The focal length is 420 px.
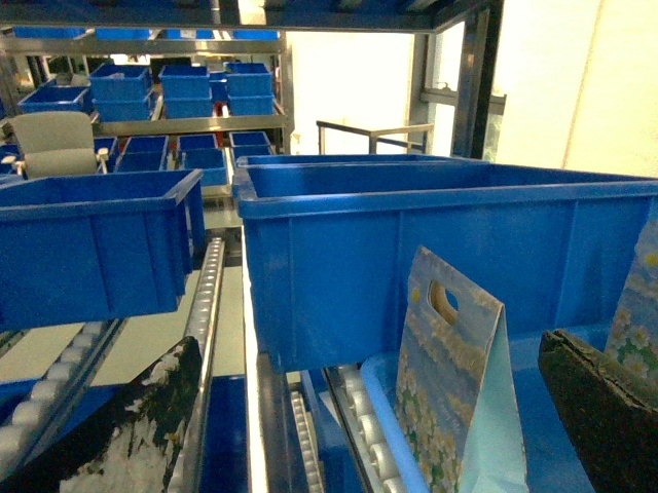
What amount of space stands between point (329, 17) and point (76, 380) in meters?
0.805

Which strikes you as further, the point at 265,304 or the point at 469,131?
the point at 469,131

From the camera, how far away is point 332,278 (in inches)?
14.65

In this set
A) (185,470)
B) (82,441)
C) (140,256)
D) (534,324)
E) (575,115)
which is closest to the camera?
(82,441)

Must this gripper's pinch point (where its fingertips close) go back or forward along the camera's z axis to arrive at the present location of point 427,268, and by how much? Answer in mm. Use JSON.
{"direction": "forward", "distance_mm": 199}

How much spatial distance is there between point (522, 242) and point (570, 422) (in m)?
0.351

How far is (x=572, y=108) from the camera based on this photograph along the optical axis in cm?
153.1

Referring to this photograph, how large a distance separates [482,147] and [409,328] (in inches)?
27.23

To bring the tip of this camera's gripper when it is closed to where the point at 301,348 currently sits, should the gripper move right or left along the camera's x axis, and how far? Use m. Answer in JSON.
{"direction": "left", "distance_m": 0.042}

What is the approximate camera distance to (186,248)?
2.266ft

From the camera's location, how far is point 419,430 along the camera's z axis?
305 millimetres

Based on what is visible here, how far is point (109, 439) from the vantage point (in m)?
0.066

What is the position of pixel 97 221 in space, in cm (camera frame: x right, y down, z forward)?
(-31.3, -4.6, 53.6)

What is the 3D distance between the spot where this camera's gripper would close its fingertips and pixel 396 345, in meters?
0.324

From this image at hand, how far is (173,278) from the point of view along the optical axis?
23.49 inches

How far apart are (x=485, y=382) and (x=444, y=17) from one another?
0.874 metres

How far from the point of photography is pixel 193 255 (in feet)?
2.806

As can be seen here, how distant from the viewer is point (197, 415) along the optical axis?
1.297ft

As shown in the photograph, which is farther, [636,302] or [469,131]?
[469,131]

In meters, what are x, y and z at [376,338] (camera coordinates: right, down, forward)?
(0.039, 0.081, 0.405)

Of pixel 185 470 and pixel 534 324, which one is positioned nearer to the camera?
pixel 185 470

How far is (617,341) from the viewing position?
1.293 ft

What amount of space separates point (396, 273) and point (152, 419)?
322mm

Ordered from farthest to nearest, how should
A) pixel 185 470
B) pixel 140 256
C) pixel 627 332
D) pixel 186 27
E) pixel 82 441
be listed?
pixel 186 27, pixel 140 256, pixel 627 332, pixel 185 470, pixel 82 441

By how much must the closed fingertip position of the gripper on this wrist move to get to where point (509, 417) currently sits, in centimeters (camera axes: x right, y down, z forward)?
(9.0, 7.0, 13.2)

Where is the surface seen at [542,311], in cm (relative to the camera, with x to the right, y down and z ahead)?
(22.5, 6.1, 44.7)

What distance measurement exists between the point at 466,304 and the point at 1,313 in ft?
2.000
